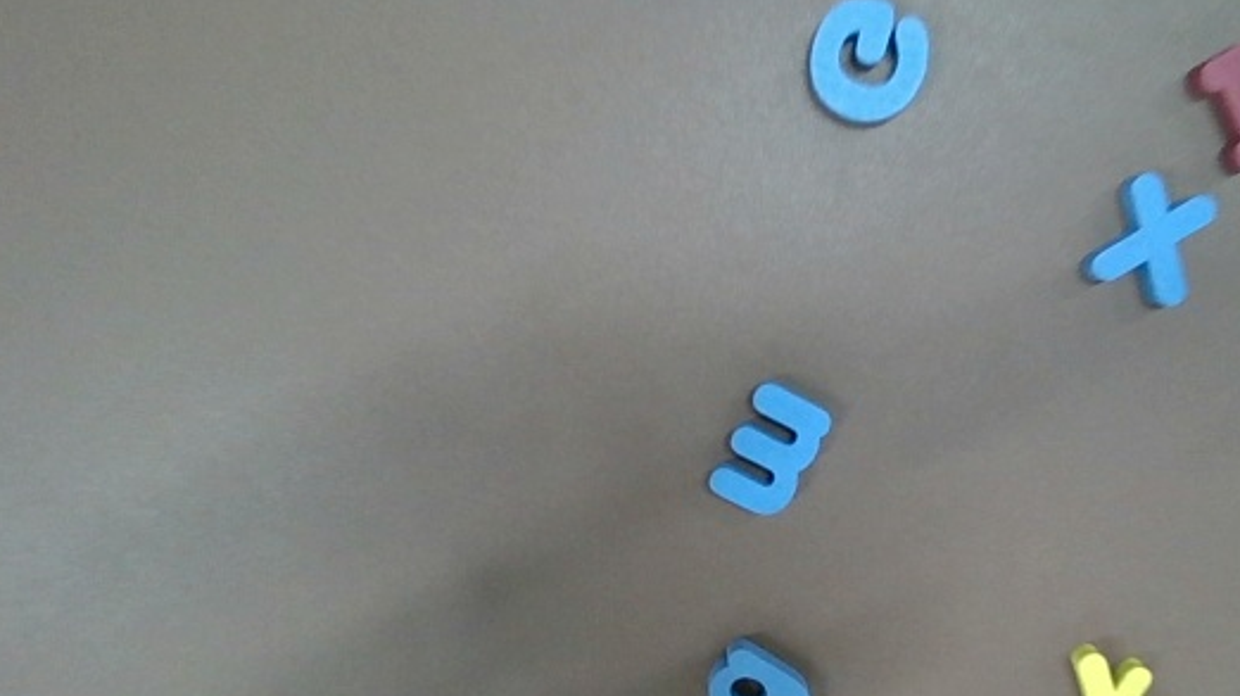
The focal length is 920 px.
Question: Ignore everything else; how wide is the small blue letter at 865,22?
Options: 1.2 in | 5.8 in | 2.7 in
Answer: 1.2 in

